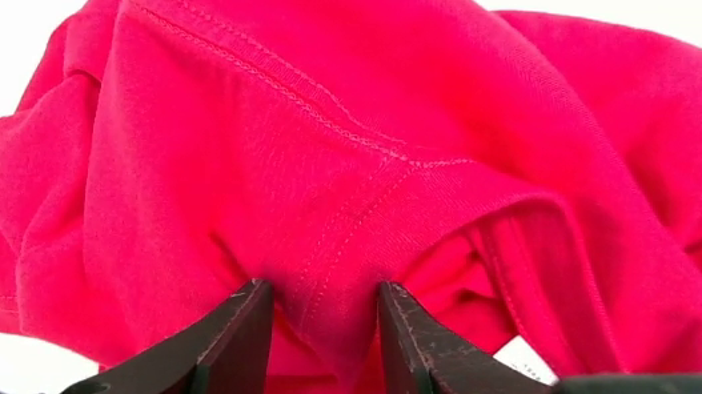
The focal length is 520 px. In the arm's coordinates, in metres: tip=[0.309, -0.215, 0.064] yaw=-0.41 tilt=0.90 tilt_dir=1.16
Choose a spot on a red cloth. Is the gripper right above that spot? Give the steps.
Red cloth: at (280, 105)
Where the gripper would land: (321, 290)
Error right in the image: about -0.009 m
Error up in the image: about 0.048 m
Image right, in the arm's axes = (cos(yaw), sin(yaw)) = (cos(-0.41), sin(-0.41)) = (0.917, -0.399)
Image up, in the arm's axes = (-sin(yaw), cos(yaw)) = (0.399, 0.917)
Move = error right * image right + error up * image up = -0.009 * (0.917, -0.399) + 0.048 * (0.399, 0.917) = (0.011, 0.048) m
Target = tip + move = (0.309, -0.215) + (0.011, 0.048) = (0.320, -0.167) m
Distance to move = sqrt(0.011^2 + 0.048^2) = 0.049 m
Lined up (within 0.02 m)? 0.049 >= 0.02, so no
